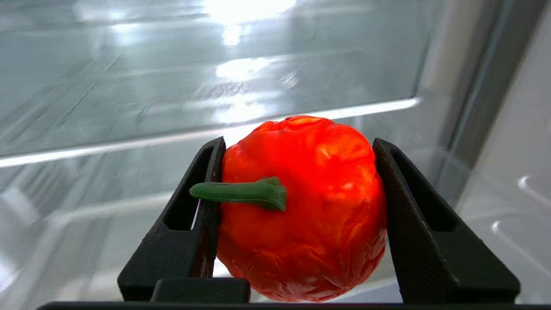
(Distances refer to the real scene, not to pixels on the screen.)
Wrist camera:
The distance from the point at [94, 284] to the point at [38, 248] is 3 inches.
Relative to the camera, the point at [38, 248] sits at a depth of 13 inches.
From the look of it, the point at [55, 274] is 13 inches from the camera.
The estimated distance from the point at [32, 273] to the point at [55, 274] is 1 inch.
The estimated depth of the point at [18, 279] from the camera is 13 inches.
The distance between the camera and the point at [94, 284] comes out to 13 inches.
